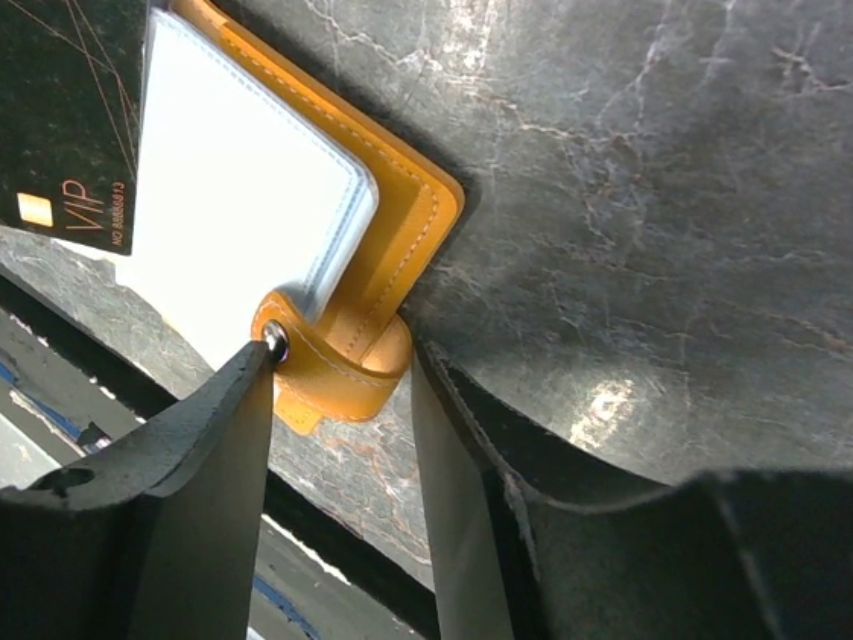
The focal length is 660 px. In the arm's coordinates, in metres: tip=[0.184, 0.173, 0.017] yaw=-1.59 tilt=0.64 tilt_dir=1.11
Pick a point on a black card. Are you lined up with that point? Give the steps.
Black card: at (8, 17)
Spot straight below the gripper: (342, 353)
Gap right in the picture ≈ -0.072 m
Gap up in the picture ≈ 0.067 m
Picture right, in the arm's axes = (cos(yaw), sin(yaw)) = (cos(-1.59), sin(-1.59)) = (-0.019, -1.000)
Picture up, in the arm's axes = (-sin(yaw), cos(yaw)) = (1.000, -0.019)
Move = gap right * picture right + gap up * picture up = -0.072 * (-0.019, -1.000) + 0.067 * (1.000, -0.019) = (0.068, 0.071) m
Target = tip + move = (0.184, 0.173) + (0.068, 0.071) = (0.252, 0.244) m
Distance to move = sqrt(0.068^2 + 0.071^2) = 0.098 m
Lined up (within 0.02 m)? 0.098 >= 0.02, so no
